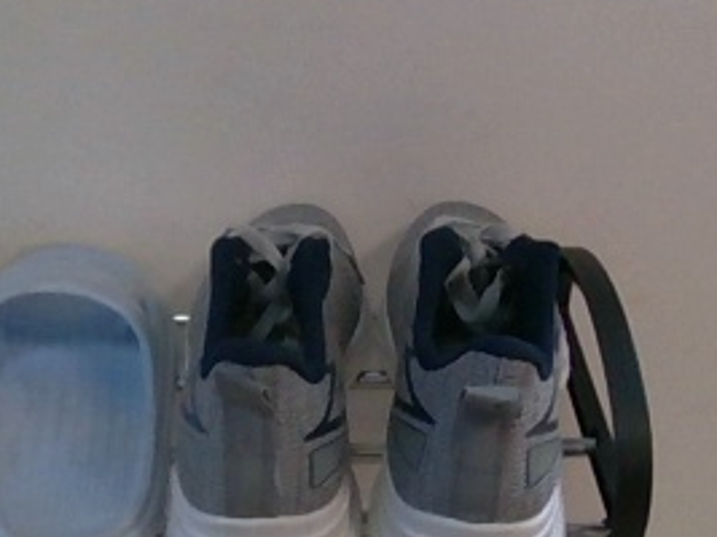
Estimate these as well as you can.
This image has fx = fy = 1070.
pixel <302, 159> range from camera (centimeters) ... 59.9
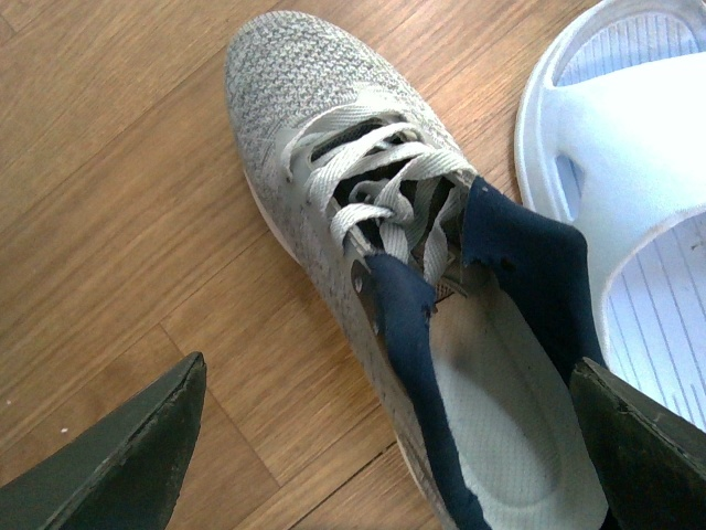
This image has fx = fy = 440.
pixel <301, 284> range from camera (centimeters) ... 22.6
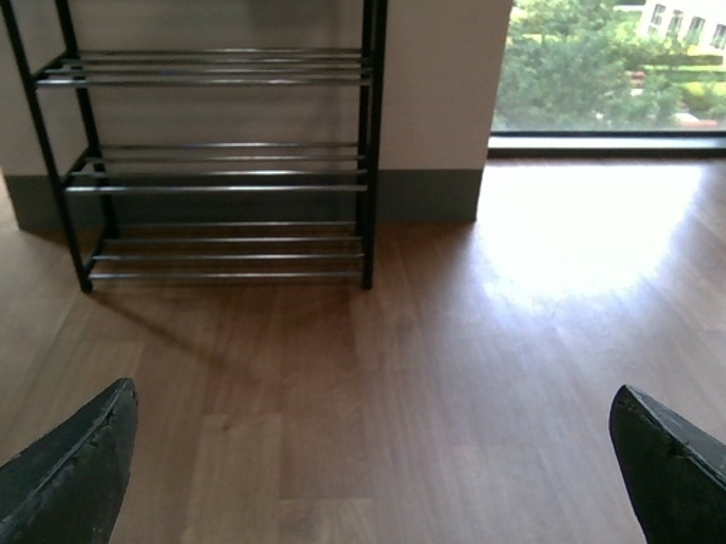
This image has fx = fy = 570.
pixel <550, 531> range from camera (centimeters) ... 64.4
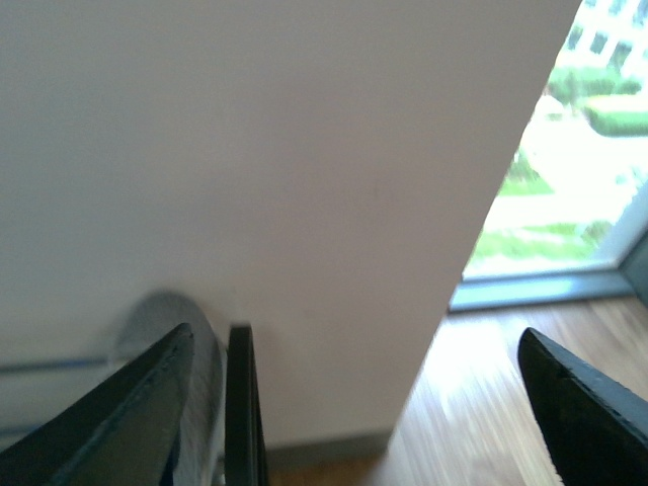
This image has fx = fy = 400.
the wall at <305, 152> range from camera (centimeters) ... 29.9
